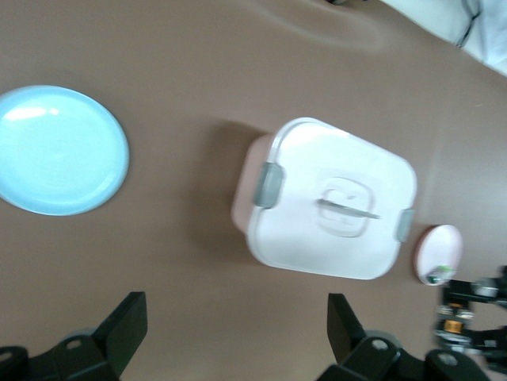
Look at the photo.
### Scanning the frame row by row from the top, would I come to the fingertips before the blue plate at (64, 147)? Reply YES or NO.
NO.

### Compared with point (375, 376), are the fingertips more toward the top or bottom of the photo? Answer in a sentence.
The fingertips are closer to the top edge than point (375, 376).

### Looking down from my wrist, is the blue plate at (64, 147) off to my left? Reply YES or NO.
YES

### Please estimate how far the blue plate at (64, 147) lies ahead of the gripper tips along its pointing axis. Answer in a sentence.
Looking down the gripper's axis, the fingertips are behind the blue plate at (64, 147) by 29.8 cm.

